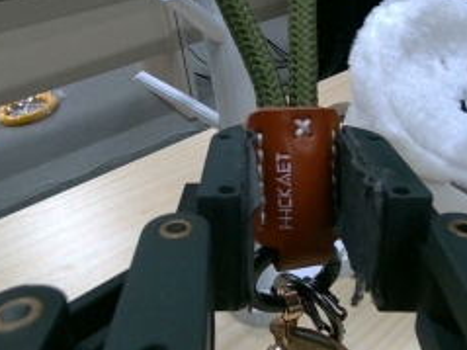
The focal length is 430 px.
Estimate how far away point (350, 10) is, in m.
1.402
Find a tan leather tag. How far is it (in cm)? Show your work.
Position in the image: (297, 131)
Edge pixels: (293, 108), (293, 268)
Size in pixels = 268 - 108 = 160 px
Real size: about 3.7 cm
Distance from the camera = focal length * real size / size in pixels = 430 * 3.7 / 160 = 9.9 cm
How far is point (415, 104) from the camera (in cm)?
23.8
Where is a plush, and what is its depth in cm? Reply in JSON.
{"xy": [438, 87], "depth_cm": 25.4}
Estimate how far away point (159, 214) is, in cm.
38.5
